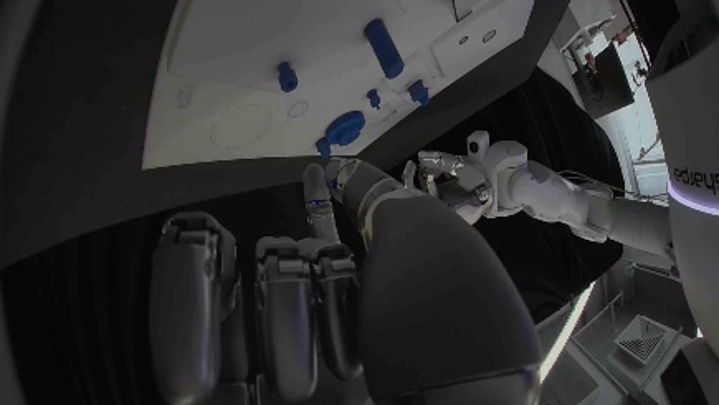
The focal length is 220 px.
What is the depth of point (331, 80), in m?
0.195
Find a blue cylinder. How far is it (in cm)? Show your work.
Position in the image: (376, 30)
Edge pixels: (371, 21), (397, 75)
Span in the image = sqrt((397 - 371)^2 + (75 - 21)^2) = 60 px
Physical span: about 4.1 cm
Distance = focal length * physical span / span in the image = 220 * 4.1 / 60 = 15.0 cm
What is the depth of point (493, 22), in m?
0.215
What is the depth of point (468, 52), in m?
0.271
